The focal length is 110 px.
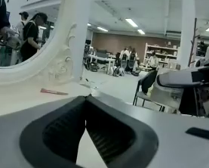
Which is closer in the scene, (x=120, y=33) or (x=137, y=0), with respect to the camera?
(x=137, y=0)

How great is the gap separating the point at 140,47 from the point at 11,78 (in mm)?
5464

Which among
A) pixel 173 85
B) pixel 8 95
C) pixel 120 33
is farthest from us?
pixel 120 33

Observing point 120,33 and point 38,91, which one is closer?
point 38,91

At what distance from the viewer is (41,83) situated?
464 millimetres

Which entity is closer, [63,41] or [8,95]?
[8,95]

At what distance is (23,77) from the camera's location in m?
0.368

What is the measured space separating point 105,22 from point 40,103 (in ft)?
14.753

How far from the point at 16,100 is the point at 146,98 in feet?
5.855

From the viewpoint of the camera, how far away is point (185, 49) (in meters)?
1.737

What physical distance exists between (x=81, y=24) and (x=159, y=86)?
557 millimetres

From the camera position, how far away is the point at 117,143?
0.086 meters

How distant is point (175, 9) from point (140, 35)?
2313 mm

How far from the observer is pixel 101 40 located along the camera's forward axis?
4.940 metres

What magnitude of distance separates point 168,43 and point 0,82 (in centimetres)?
603.1

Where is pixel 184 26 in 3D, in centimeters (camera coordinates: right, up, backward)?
(149.2, 89.9, -171.0)

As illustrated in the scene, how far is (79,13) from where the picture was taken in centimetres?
53.7

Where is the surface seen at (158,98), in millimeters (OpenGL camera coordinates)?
(110, -34, -240)

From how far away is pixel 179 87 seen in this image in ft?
0.675

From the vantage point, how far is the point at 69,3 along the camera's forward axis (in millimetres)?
422

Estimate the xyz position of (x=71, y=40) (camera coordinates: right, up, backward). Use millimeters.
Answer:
(-165, 210, -522)

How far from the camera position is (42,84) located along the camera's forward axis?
0.469 m

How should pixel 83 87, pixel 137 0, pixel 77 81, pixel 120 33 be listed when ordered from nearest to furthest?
pixel 83 87, pixel 77 81, pixel 137 0, pixel 120 33
